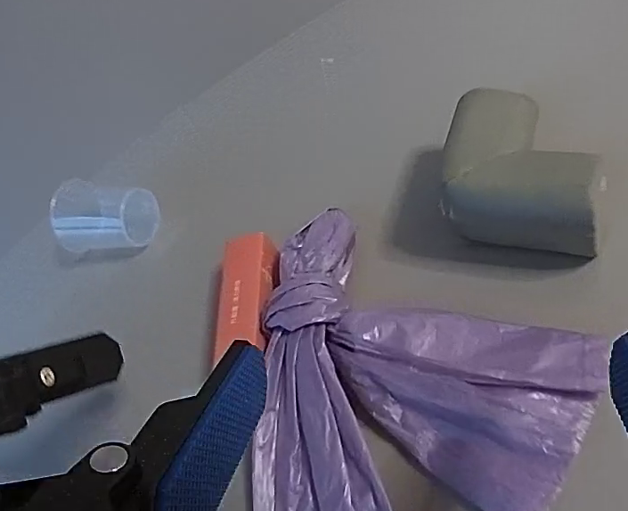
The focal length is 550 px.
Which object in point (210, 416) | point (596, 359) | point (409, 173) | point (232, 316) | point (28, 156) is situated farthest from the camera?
point (28, 156)

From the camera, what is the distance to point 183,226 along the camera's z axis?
0.292 m

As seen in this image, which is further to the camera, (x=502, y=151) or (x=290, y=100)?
(x=290, y=100)

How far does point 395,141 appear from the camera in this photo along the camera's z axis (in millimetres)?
253

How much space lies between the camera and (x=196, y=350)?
23.9cm

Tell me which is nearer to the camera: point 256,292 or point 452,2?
point 256,292

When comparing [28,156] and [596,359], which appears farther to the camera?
[28,156]

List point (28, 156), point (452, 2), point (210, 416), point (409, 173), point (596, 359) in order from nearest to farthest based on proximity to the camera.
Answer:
point (210, 416) → point (596, 359) → point (409, 173) → point (452, 2) → point (28, 156)

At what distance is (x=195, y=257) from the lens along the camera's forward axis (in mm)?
273

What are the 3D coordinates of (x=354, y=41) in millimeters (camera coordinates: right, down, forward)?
(22, -132, 321)

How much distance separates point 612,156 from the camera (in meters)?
0.192

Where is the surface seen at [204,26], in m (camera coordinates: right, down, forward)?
(-0.079, -0.148, 0.336)

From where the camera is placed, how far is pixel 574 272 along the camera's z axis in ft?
0.576

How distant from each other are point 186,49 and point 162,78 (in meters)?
0.025

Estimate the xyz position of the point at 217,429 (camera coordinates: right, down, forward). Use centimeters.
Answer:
(-1.9, 3.2, 9.8)

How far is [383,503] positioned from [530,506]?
0.146ft

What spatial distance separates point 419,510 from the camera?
158mm

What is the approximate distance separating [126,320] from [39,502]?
20.4 cm

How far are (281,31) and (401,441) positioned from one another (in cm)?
29.2

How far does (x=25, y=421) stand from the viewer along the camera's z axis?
0.157 metres

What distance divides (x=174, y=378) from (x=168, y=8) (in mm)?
227

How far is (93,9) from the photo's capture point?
29.9cm

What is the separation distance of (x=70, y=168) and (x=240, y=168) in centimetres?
15.4
